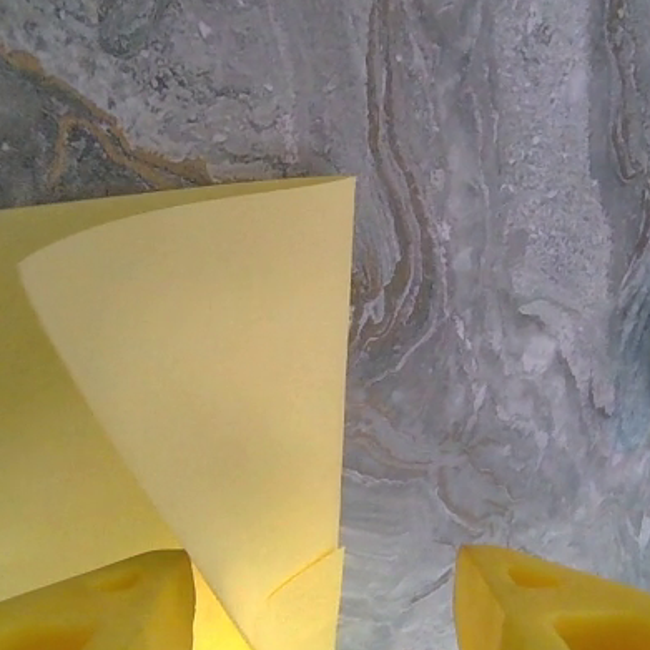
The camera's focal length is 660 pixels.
left shift needed to align gripper with the paper at pixel column 178, row 418? Answer yes or no.

yes

After going 10 cm forward, am I still short of the paper at pixel column 178, row 418? Answer yes or no.

no

